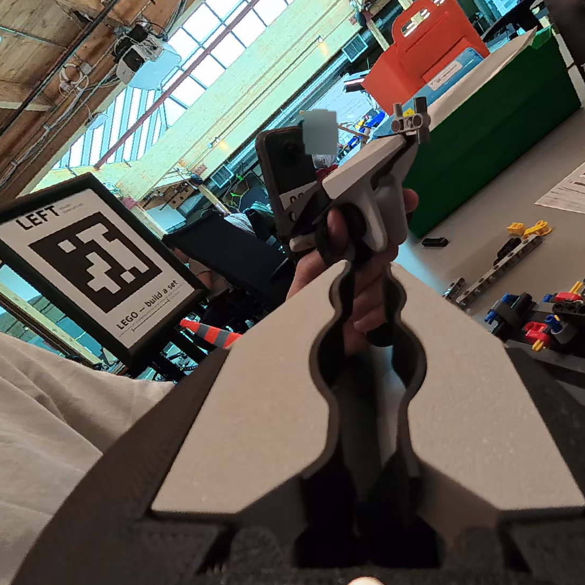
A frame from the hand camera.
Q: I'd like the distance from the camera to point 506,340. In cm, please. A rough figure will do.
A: 25 cm
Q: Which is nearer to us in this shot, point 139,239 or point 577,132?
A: point 577,132
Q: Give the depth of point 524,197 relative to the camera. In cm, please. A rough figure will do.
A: 42 cm
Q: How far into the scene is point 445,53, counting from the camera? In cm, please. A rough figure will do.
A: 132 cm
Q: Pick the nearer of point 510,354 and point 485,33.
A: point 510,354
